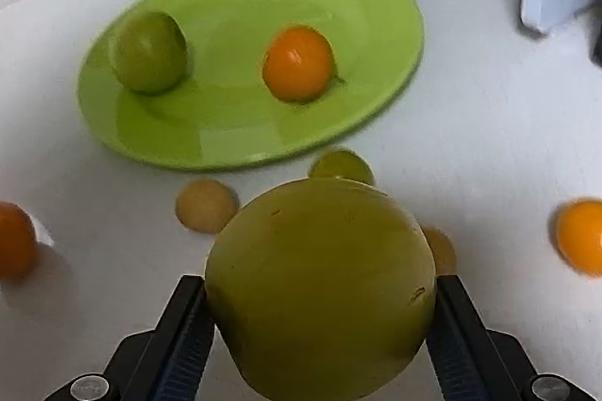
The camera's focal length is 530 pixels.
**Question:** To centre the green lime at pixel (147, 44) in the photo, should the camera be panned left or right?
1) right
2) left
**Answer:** 2)

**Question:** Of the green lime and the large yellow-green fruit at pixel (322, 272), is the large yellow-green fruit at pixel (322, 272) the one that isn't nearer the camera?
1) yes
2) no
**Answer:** 2)

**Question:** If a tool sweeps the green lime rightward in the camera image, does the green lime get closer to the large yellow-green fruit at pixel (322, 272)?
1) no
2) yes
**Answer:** 2)

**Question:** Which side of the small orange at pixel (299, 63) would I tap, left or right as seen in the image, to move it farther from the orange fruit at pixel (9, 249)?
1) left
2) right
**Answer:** 1)

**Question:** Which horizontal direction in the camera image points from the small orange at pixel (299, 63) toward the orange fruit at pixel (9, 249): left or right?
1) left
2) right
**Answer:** 1)

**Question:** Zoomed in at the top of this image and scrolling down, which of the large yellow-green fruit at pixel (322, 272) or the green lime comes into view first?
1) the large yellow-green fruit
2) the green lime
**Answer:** 2)

